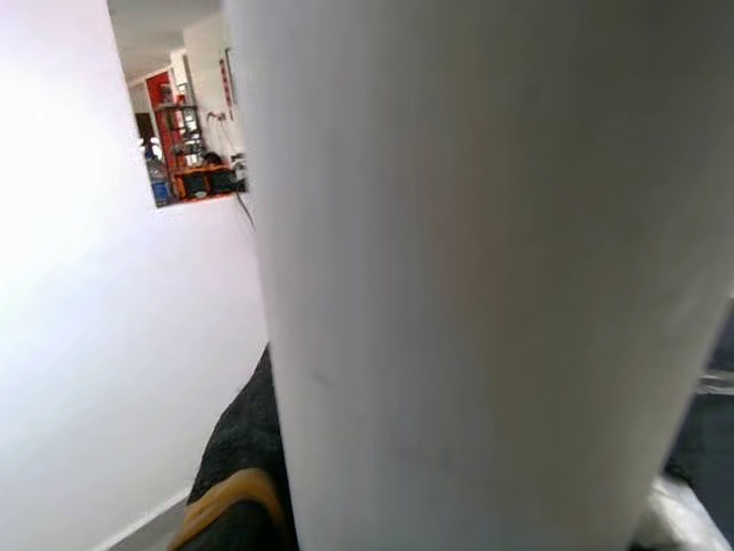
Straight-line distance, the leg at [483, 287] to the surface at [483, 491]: 29 mm.
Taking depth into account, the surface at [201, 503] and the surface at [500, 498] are 41 mm apart.
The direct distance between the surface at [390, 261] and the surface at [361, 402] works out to 20 mm.
